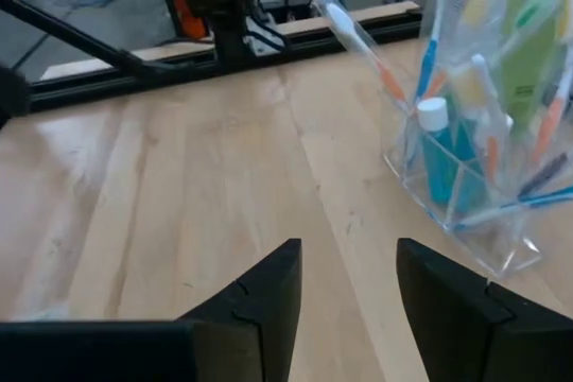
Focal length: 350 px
Input: What left-right shift would put the TCP in line with the holder seen at (473, 180) in m? Count right as positive.
Output: 0.107
Input: The holder seen at (473, 180) — how far ahead of the fingertips along the approach axis in m?
Output: 0.148
